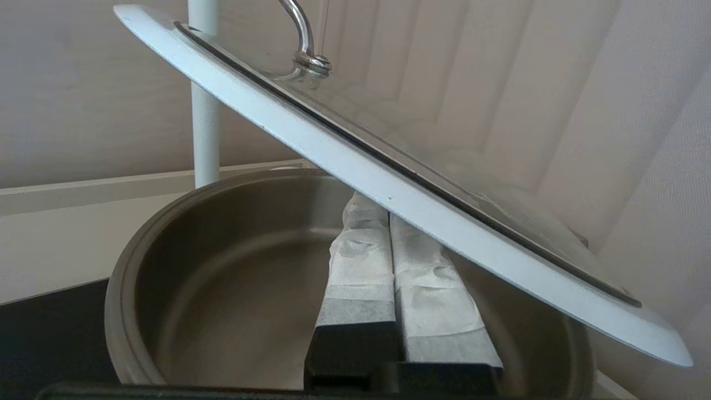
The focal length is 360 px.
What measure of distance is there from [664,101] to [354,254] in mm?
332

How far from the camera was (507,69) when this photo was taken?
39.0 cm

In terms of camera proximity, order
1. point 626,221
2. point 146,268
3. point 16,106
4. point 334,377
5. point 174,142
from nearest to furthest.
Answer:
1. point 334,377
2. point 146,268
3. point 626,221
4. point 16,106
5. point 174,142

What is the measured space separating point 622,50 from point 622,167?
0.102 metres

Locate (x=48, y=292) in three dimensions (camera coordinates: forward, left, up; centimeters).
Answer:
(31.6, 27.9, -8.3)

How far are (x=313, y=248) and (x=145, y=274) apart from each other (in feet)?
0.530

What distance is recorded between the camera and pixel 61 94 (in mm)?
446

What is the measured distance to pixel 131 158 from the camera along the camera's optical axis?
519 mm

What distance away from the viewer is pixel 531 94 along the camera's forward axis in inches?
14.66

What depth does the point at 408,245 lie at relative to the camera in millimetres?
98

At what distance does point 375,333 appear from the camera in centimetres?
7.2

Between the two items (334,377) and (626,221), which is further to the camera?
(626,221)

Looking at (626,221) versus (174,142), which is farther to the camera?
(174,142)

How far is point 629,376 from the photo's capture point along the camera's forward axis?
0.335 meters

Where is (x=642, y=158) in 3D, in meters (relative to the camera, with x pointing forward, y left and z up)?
(0.303, -0.245, 0.036)

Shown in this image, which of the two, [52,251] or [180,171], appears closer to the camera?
[52,251]

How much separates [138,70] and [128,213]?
0.647 ft

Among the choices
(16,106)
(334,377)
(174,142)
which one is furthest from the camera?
(174,142)

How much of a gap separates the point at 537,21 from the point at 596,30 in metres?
0.058

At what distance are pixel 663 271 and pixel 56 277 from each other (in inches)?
21.68

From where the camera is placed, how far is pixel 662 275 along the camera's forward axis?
0.301 m

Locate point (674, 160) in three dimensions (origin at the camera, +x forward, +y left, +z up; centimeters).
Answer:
(28.7, -25.8, 3.2)

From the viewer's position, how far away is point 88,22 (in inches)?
17.10
